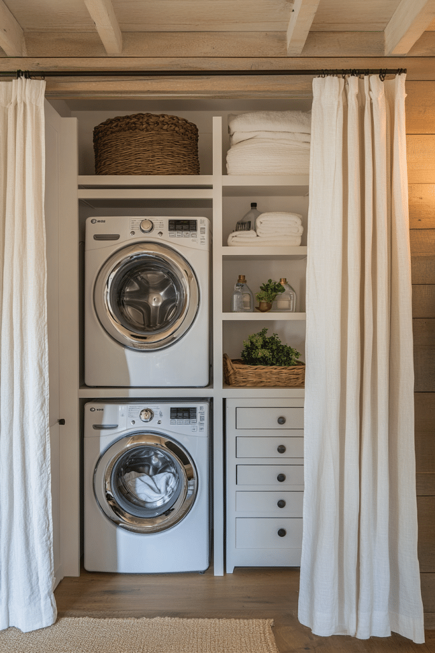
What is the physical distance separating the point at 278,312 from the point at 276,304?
20 centimetres

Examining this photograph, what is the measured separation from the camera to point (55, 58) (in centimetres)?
192

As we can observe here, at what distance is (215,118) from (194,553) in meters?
2.02

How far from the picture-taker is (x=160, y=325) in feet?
7.01

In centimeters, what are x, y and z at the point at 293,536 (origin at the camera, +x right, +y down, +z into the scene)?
(36, 99, 214)

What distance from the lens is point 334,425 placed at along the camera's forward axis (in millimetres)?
1685

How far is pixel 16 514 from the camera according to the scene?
1.73 m

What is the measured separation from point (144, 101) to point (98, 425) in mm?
1680

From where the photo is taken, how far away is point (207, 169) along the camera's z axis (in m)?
2.61

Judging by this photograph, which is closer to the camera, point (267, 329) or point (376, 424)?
point (376, 424)

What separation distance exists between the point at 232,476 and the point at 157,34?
6.49ft

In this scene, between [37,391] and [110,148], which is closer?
[37,391]

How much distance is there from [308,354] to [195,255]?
2.31 feet

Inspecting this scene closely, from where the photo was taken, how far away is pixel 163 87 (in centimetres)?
194

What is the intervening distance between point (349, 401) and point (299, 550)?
35.9 inches

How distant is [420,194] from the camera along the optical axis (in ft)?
5.91

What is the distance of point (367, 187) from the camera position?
5.60 ft

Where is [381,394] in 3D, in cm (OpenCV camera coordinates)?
(61, 25, 168)

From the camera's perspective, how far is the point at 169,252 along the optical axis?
2.07 m

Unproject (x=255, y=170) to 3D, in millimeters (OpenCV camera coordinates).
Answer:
(179, -731, 2123)

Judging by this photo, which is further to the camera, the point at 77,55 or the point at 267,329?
the point at 267,329
